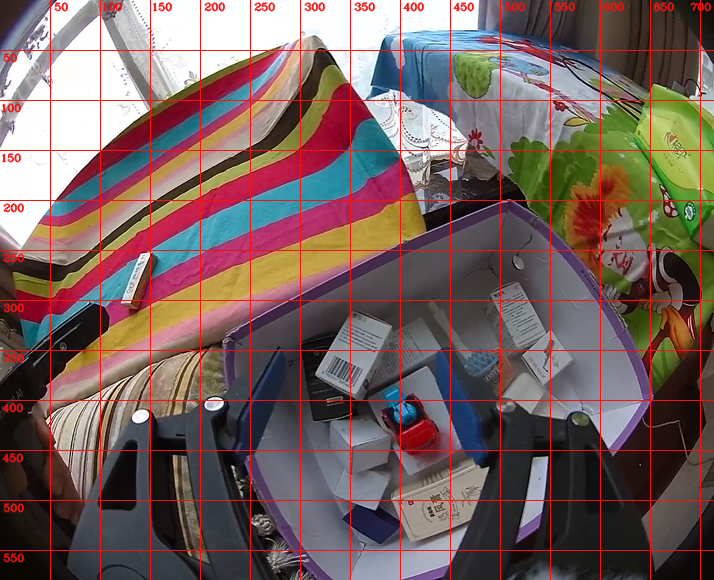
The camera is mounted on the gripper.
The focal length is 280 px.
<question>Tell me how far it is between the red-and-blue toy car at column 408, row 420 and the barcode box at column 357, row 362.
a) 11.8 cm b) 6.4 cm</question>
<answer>b)</answer>
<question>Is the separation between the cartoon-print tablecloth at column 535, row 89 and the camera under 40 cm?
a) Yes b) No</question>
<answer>a)</answer>
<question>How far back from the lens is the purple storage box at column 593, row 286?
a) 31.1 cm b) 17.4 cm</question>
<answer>b)</answer>
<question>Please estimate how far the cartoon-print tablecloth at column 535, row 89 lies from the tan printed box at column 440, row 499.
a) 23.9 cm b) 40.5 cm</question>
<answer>b)</answer>
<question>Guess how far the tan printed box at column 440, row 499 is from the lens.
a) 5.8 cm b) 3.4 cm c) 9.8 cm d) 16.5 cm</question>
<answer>d)</answer>
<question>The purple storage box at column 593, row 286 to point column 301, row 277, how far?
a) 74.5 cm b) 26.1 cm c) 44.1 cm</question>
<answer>b)</answer>
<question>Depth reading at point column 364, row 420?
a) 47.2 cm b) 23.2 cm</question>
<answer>b)</answer>
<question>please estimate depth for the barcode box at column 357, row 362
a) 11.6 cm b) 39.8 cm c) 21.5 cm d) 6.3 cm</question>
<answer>c)</answer>
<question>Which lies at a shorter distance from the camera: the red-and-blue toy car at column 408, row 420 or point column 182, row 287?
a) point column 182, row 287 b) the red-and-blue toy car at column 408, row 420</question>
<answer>b)</answer>
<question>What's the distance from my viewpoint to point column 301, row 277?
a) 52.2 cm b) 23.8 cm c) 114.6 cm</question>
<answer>b)</answer>
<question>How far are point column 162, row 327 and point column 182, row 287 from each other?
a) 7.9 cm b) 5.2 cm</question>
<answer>b)</answer>
